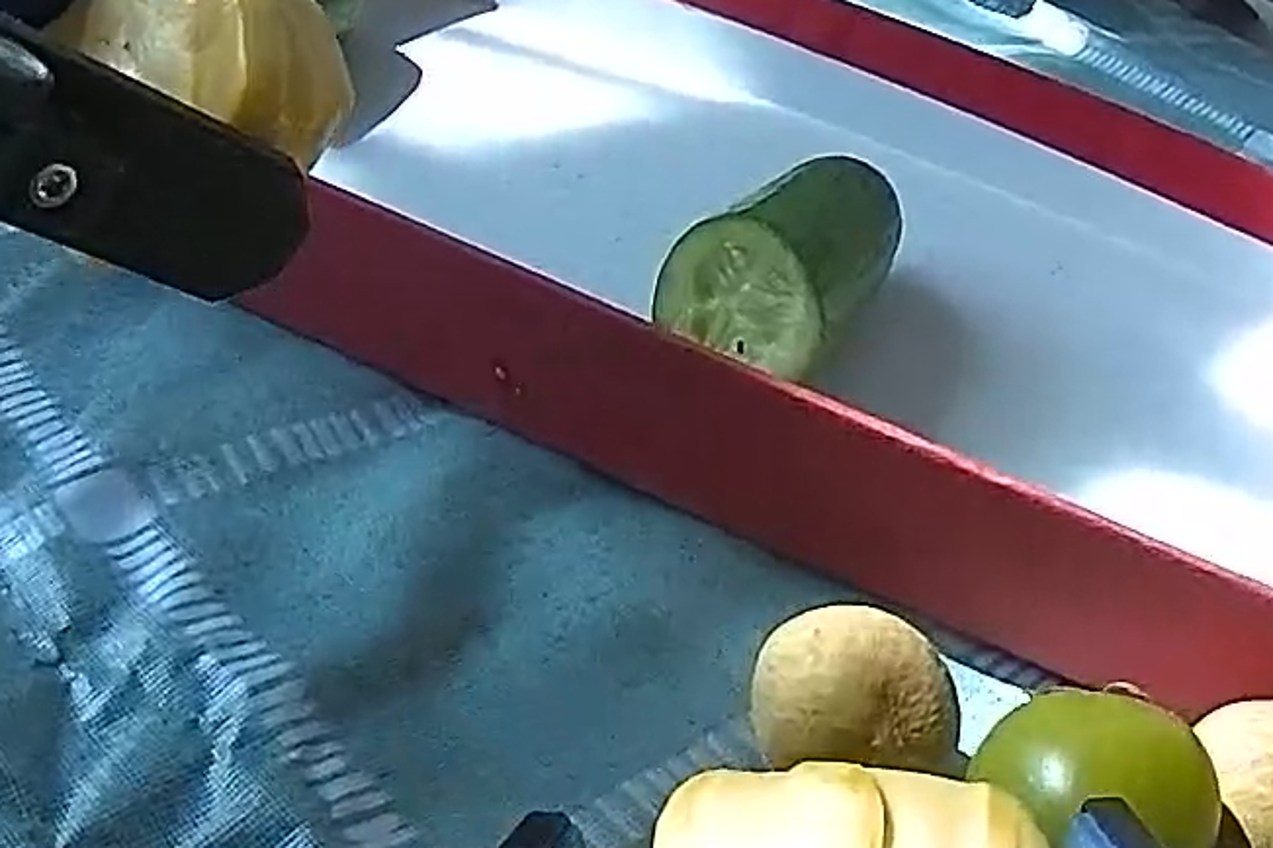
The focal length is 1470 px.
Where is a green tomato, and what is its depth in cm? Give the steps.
Position in the image: (1058, 751)
Endpoints: (974, 757), (1219, 794)
Span in pixels = sqrt((1219 - 974)**2 + (794 - 757)**2) = 248 px
Real span ~ 3.3 cm
Depth = focal length * real span / span in pixels = 1470 * 3.3 / 248 = 19.6 cm
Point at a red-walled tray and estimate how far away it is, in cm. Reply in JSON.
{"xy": [570, 81], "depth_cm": 36.8}
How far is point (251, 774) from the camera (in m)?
0.175
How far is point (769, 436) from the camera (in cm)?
22.9
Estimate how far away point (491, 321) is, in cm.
23.7
